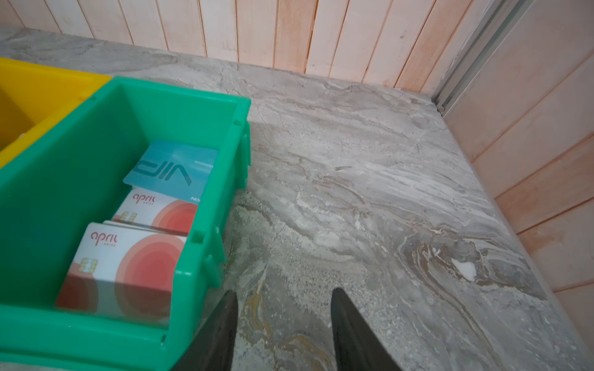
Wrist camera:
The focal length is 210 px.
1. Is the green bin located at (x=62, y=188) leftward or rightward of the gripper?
Going by the photo, left.
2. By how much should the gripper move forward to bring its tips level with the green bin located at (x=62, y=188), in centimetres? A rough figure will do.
I'd say 6 cm.
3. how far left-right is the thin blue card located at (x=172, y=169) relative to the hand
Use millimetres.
About 102 mm left, I think.
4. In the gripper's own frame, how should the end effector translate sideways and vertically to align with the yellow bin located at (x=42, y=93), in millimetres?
Move the gripper 218 mm left and 71 mm up.
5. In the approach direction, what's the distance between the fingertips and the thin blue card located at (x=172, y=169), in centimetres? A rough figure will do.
Looks like 12 cm.
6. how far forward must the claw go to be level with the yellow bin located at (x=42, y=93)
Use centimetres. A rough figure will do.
About 14 cm.
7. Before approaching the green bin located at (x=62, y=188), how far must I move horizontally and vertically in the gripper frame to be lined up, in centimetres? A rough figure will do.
In the gripper's own frame, pointing the fingers straight at the green bin located at (x=62, y=188) calls for a shift of 15 cm left and 2 cm up.
